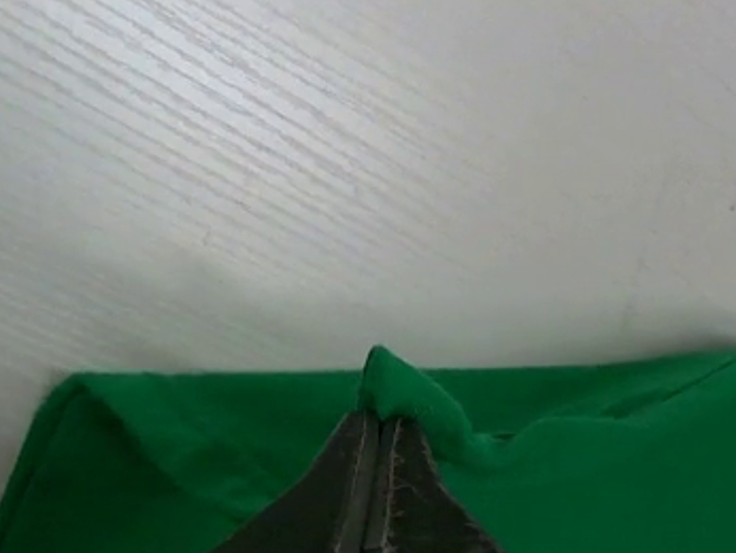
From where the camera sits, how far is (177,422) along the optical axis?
21.1cm

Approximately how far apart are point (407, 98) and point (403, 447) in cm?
13.6

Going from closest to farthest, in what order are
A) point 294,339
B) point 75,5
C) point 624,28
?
1. point 75,5
2. point 294,339
3. point 624,28

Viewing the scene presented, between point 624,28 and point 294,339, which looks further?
point 624,28

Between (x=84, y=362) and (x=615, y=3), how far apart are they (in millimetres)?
188

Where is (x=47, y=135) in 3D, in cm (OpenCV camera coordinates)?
(-7.4, -3.2, 20.1)

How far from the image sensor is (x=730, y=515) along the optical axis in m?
0.302

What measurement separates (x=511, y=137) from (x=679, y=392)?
0.337 ft

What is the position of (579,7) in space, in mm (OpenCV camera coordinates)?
(64, -81, 255)

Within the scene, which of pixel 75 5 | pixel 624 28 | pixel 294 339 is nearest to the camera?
pixel 75 5

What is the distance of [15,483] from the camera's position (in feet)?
0.656

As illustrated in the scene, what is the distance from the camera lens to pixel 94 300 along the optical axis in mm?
208

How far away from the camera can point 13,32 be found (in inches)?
7.72

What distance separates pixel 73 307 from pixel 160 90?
57 millimetres

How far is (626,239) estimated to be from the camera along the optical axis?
10.66 inches

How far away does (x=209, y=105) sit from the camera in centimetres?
21.5

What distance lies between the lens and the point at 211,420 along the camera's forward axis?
215 millimetres

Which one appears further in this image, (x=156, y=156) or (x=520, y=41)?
(x=520, y=41)

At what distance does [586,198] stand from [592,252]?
1.7 centimetres

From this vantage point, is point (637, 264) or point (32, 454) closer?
point (32, 454)

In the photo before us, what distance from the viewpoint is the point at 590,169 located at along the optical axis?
0.263 metres

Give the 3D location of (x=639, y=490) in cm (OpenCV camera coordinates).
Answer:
(9.4, 7.4, 28.1)

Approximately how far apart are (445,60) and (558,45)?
0.128 ft
